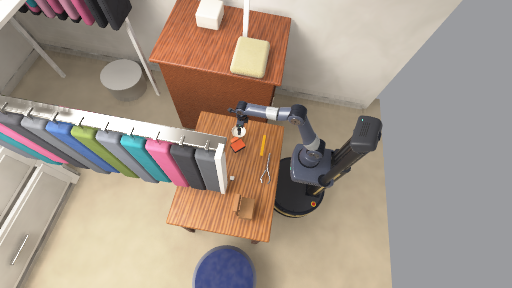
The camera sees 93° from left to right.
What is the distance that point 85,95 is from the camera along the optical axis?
2.878 meters

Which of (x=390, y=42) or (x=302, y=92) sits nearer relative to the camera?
(x=390, y=42)

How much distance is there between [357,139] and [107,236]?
2.354 meters

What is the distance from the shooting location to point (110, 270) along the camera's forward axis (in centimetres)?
215.4

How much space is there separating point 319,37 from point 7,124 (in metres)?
2.314

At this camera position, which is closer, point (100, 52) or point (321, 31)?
point (321, 31)

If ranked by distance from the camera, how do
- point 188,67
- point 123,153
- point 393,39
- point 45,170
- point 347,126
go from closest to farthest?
point 123,153 → point 188,67 → point 45,170 → point 393,39 → point 347,126

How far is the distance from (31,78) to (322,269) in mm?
3901

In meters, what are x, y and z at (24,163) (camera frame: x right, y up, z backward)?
(-1.707, -0.144, -1.797)

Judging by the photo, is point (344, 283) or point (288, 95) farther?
point (288, 95)

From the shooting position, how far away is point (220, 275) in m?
1.833

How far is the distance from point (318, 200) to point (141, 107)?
2242 millimetres

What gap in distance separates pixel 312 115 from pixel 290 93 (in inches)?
15.45

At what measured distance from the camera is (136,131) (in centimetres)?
113.3

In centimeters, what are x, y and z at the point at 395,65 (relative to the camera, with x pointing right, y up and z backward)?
(140.4, 79.0, -245.3)

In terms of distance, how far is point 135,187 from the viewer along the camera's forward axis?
247.6 cm

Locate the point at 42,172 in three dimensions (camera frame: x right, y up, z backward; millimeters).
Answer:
(-1723, -230, -1966)

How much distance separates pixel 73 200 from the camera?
2374 mm

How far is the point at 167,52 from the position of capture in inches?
73.19

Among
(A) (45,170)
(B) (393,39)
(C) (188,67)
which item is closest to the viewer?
(C) (188,67)

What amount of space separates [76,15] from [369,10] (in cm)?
229.9

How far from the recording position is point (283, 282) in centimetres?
222.8

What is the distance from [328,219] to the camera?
250.4cm
